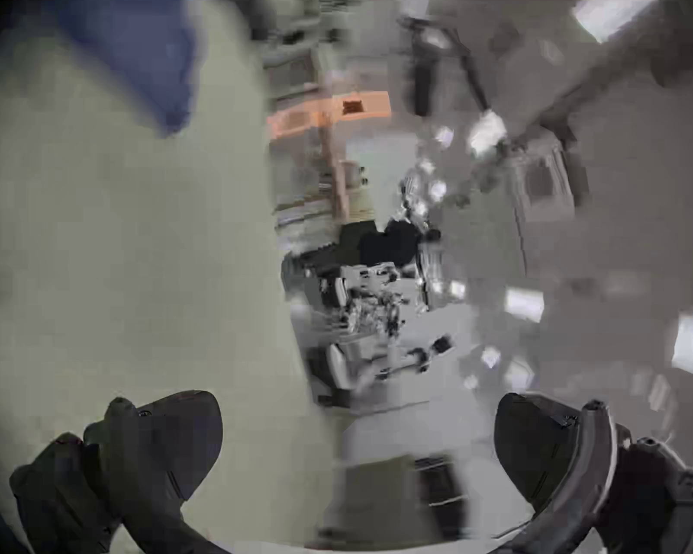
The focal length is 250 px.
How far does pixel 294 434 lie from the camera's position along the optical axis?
70.9 centimetres

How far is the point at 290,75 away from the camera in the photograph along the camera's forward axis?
2085 mm

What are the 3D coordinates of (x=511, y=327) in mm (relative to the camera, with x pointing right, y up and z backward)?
(4325, -1341, -5419)

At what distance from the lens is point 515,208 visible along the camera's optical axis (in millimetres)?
5367

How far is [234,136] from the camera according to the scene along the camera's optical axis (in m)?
0.72

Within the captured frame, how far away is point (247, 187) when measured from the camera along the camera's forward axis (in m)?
0.81

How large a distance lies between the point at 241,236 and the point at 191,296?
331 mm

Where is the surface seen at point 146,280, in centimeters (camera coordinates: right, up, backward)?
(-33.9, -0.5, -32.9)

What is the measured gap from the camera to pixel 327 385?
7.606 ft

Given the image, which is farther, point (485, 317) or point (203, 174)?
point (485, 317)

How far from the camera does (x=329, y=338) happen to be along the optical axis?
3.39m

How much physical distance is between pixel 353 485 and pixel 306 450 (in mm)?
342

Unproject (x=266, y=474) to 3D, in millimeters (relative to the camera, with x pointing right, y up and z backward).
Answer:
(-207, -494, -466)

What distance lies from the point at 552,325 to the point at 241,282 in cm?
681.1

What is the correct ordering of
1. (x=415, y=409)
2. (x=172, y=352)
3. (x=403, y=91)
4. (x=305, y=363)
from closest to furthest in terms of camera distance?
1. (x=172, y=352)
2. (x=305, y=363)
3. (x=415, y=409)
4. (x=403, y=91)

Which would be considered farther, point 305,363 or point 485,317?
point 485,317

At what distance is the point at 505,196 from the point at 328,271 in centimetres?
552.7

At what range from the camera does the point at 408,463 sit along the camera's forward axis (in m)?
0.90

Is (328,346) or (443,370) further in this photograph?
(443,370)

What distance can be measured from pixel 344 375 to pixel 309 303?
1.11m

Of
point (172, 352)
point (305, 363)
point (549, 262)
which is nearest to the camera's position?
point (172, 352)

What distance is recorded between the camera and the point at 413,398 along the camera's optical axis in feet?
10.45

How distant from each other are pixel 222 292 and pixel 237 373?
0.674 feet
